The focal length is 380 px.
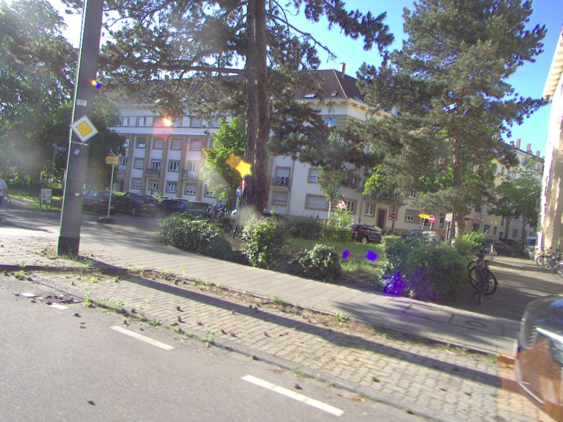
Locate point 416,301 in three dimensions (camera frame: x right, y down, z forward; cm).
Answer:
(261, 169, 721)

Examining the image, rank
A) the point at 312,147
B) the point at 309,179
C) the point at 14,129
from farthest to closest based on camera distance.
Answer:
1. the point at 309,179
2. the point at 14,129
3. the point at 312,147

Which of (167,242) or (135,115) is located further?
(135,115)

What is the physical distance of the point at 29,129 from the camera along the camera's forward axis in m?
29.2

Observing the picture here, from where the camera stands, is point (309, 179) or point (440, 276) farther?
point (309, 179)

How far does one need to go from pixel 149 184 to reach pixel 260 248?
178ft

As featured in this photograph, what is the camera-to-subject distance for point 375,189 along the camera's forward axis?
135 ft

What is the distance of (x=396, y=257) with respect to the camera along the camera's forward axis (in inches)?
302

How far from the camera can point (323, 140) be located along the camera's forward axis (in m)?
12.7

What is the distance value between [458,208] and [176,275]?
1793 cm

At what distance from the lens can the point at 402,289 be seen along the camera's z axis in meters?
7.54

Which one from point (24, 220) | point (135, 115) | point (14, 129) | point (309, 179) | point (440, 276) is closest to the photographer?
point (440, 276)

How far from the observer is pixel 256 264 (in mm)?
9336

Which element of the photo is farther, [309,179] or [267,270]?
[309,179]

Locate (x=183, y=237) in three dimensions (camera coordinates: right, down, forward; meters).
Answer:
(-2.75, 0.72, 10.79)

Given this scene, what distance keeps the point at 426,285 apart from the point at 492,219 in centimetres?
6570

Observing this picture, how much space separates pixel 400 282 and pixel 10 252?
8.04 meters

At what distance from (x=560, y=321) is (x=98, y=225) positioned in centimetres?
1688

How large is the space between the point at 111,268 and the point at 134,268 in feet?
1.38

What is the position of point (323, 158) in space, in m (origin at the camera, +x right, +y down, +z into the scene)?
(1.25, -1.49, 11.29)

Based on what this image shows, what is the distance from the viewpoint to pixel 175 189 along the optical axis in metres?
57.4

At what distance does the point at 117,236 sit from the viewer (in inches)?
511

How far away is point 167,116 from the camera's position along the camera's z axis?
17880 millimetres
